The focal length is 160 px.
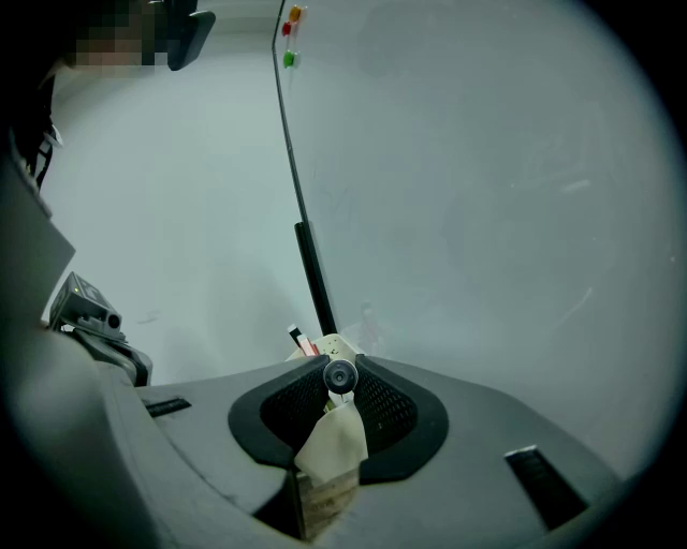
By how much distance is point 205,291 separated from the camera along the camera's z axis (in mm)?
221

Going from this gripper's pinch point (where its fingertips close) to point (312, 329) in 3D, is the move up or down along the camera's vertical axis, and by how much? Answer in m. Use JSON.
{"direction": "down", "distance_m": 0.040}

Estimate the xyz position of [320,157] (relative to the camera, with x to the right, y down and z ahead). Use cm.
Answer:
(-2.0, -10.4, 12.6)

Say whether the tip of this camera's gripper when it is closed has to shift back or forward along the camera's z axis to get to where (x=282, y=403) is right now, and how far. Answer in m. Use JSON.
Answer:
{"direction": "back", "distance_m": 0.049}

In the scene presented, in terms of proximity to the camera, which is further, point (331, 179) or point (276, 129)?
point (276, 129)

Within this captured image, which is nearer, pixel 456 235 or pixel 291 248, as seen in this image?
pixel 456 235

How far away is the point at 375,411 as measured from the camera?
70mm

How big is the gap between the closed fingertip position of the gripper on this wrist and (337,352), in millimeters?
128

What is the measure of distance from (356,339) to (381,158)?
15.5cm

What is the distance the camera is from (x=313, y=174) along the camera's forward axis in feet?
0.491

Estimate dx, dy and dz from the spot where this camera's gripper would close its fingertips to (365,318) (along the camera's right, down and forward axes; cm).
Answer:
(2.6, -1.5, 2.4)

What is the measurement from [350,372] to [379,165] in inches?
4.49

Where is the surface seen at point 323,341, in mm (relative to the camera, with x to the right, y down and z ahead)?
(-28, 97, 220)

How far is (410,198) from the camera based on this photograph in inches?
2.42

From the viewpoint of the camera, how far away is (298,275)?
0.247 metres

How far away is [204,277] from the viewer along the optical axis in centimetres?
21.9

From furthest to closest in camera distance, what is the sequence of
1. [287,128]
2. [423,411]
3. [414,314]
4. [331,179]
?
[287,128] > [331,179] > [414,314] > [423,411]

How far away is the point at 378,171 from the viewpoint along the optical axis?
72 mm

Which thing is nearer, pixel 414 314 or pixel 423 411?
pixel 423 411

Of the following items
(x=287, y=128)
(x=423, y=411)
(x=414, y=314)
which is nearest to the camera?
(x=423, y=411)

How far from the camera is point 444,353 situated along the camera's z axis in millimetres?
63

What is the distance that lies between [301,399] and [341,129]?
0.531 ft

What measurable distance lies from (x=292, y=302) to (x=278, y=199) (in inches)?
6.45

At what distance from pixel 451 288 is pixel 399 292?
0.101ft

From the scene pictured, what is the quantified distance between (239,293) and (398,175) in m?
0.264

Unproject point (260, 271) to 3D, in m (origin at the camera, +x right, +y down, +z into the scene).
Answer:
(-0.129, -0.003, 0.236)

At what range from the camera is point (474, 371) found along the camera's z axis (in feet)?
0.163
